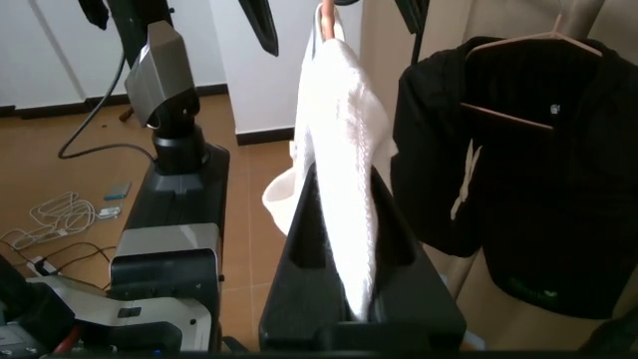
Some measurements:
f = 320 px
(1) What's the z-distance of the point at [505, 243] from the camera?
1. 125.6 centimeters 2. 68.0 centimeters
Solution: 2. 68.0 centimeters
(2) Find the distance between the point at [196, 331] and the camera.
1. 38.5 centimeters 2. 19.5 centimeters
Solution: 1. 38.5 centimeters
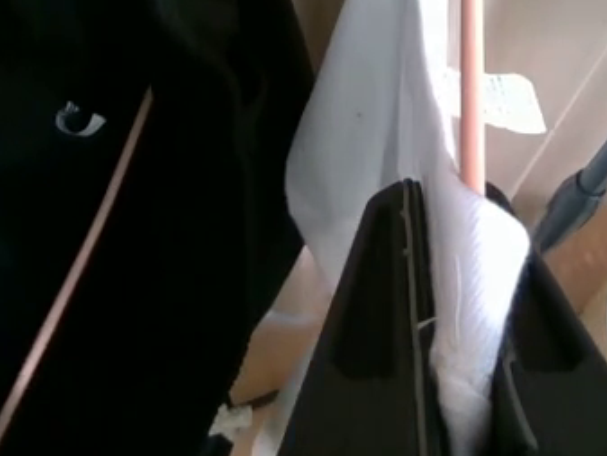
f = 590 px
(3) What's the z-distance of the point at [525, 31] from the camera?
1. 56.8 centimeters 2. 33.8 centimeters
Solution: 1. 56.8 centimeters
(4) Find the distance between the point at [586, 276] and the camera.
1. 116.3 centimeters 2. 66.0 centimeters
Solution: 1. 116.3 centimeters
